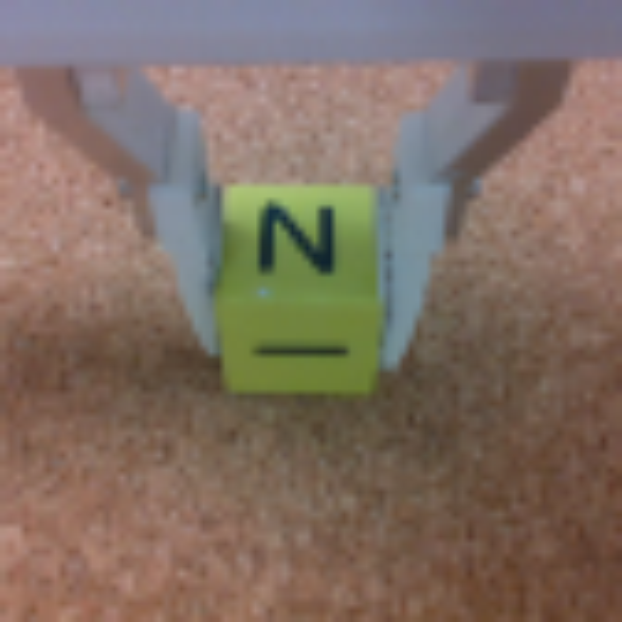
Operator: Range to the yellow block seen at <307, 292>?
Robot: I'd estimate 16.6 centimetres.
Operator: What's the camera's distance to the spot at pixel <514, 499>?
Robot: Roughly 17.2 centimetres from the viewpoint.
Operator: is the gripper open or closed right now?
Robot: closed around a block
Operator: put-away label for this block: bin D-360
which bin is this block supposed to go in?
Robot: it's supposed to go in bin D-360.
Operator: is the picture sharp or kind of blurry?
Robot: it's rather blurry and looks low resolution.
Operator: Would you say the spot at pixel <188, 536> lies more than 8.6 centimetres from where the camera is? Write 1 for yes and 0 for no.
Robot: 1
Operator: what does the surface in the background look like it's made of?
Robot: it looks like speckled brown cork.
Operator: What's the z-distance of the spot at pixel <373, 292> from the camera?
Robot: Approximately 16.6 centimetres.
